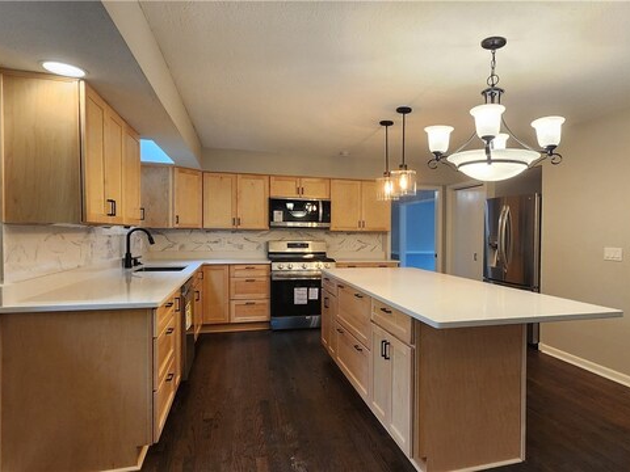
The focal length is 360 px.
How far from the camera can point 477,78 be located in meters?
2.36

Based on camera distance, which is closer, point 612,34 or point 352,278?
point 612,34

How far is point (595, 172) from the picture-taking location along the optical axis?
10.2ft

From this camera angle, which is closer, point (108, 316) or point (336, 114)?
point (108, 316)

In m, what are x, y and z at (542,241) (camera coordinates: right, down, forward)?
(2.38, 0.06, 3.63)

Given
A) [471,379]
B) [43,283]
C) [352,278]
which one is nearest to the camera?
[471,379]

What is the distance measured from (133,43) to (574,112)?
331 cm

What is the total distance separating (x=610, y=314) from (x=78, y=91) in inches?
112

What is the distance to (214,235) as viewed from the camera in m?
4.91

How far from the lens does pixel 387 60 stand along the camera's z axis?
7.10 feet

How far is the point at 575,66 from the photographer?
2.17 meters

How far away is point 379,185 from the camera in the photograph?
9.56 ft

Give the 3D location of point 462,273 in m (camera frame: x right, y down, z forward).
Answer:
(2.23, 0.56, 5.28)

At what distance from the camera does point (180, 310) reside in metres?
2.72

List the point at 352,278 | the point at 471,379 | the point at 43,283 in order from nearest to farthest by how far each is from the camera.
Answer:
the point at 471,379
the point at 43,283
the point at 352,278

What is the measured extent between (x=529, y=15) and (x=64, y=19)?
6.52ft

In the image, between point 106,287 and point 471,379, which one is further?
point 106,287

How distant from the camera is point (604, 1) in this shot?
5.15 feet

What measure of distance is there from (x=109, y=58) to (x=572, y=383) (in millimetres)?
3844

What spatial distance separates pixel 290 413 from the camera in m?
2.39

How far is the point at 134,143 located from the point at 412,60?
216cm

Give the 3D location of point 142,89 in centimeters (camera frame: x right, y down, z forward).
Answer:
(-96, -81, 203)

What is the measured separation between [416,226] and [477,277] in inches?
166
